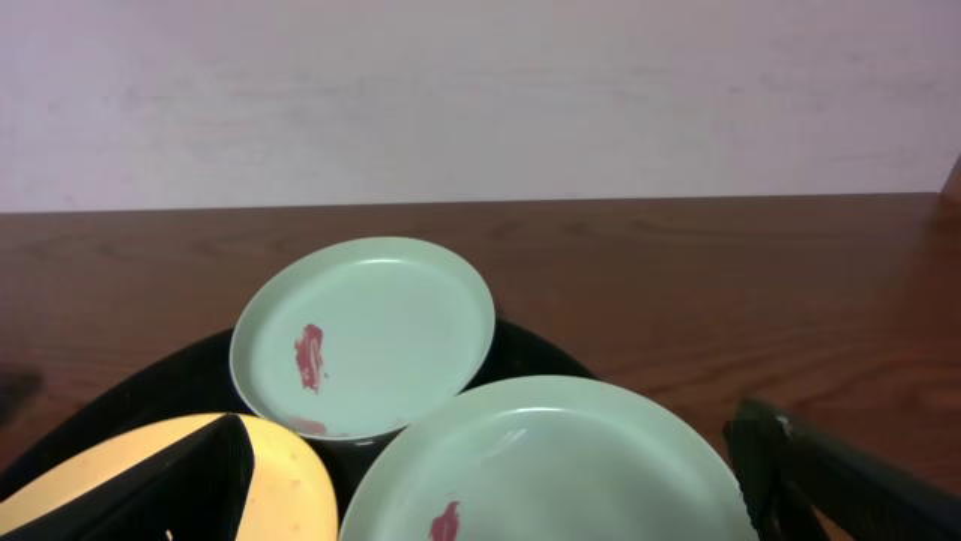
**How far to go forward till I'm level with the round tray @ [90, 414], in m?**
0.166

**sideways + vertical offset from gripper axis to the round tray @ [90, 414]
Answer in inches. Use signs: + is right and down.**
[-9.7, 5.5]

